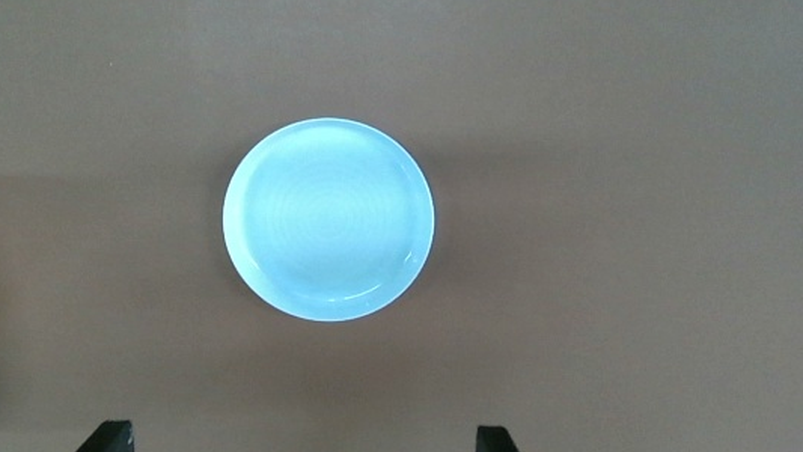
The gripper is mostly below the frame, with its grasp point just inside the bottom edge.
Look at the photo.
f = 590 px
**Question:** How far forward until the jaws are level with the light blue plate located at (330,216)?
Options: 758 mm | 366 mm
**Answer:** 366 mm

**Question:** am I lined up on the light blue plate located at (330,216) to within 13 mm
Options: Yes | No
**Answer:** No

